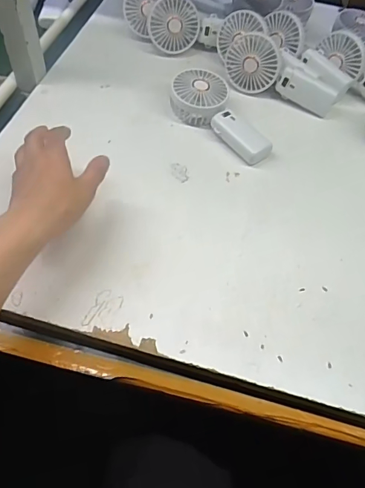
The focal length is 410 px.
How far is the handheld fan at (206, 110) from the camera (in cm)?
61.6
